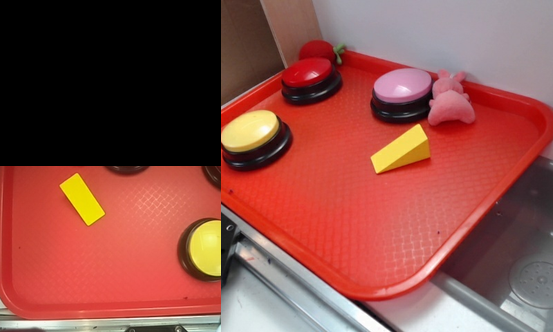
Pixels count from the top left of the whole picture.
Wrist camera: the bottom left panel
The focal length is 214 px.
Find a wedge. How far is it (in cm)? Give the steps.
Position in the image: (82, 199)
Edges: (68, 179), (97, 220)
Size in the image = sqrt((97 - 68)**2 + (220 - 179)**2) = 50 px
Real size ~ 6.5 cm
Depth = focal length * real size / size in the image = 214 * 6.5 / 50 = 27.8 cm
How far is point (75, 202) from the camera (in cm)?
28.3
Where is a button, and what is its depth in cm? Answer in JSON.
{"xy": [214, 248], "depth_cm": 26.1}
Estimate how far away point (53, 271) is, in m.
0.291
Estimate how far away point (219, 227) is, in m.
0.262
